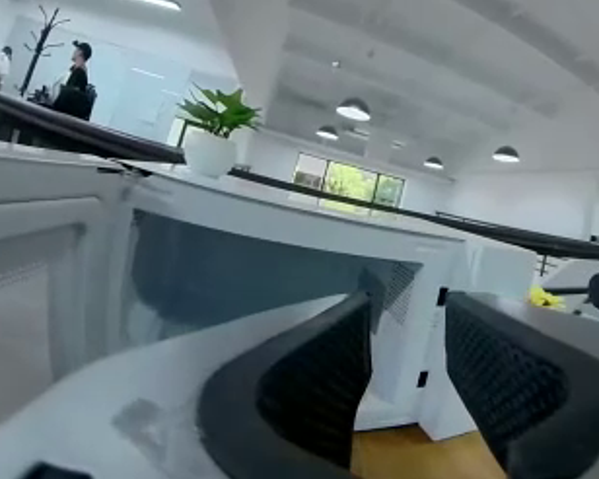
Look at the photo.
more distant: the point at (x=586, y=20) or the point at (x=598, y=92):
The point at (x=598, y=92)
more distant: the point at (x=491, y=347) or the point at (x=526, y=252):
The point at (x=526, y=252)
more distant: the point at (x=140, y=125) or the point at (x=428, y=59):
The point at (x=140, y=125)
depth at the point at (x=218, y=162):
0.3 m
